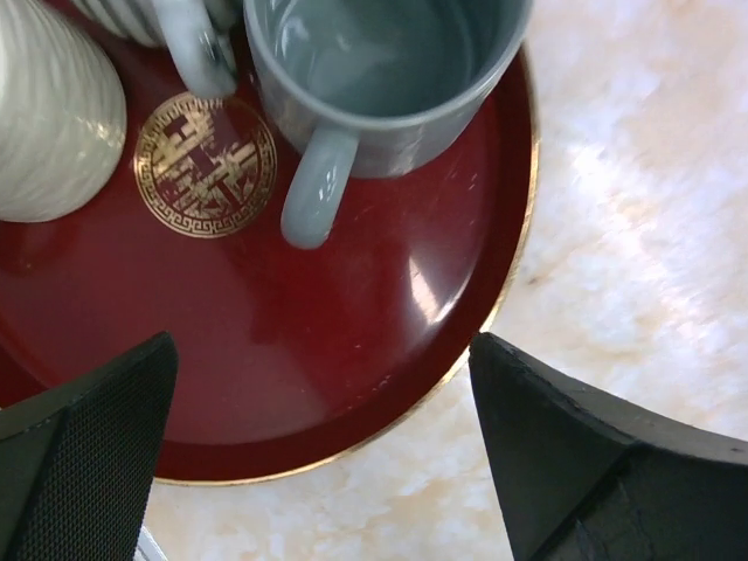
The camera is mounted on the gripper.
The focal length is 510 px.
Query: With a tolerance of 44 millimeters, is the gripper pointed at the red tray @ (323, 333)? Reply YES or NO.
Result: NO.
Query: Is the grey-green cup beyond where the jaws end up after a 300 millimeters advance along their pointing direction? Reply YES or NO.
Result: NO.
Query: For alignment with the grey-green cup, would you move the gripper left or right?
Result: right
